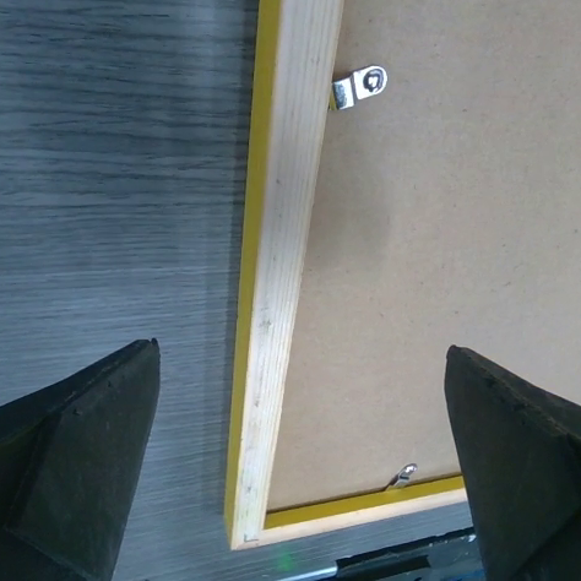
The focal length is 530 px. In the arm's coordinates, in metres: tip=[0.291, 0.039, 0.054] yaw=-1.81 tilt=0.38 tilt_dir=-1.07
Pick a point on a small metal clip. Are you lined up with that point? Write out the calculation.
Small metal clip: pixel (362, 83)
Where the gripper would land: (278, 300)
Error right in the picture ≈ 0.028 m
Error up in the picture ≈ 0.063 m
Picture right, in the arm's axes = (cos(yaw), sin(yaw)) = (cos(-1.81), sin(-1.81)) = (-0.237, -0.972)
Picture up, in the arm's axes = (-sin(yaw), cos(yaw)) = (0.972, -0.237)
Move = error right × picture right + error up × picture up = 0.028 × (-0.237, -0.972) + 0.063 × (0.972, -0.237) = (0.055, -0.042) m
New position = tip + move = (0.291, 0.039) + (0.055, -0.042) = (0.346, -0.003) m
Distance to move = √(0.055² + (-0.042)²) = 0.069 m
Lined up (within 0.02 m)? 0.069 ≥ 0.02, so no
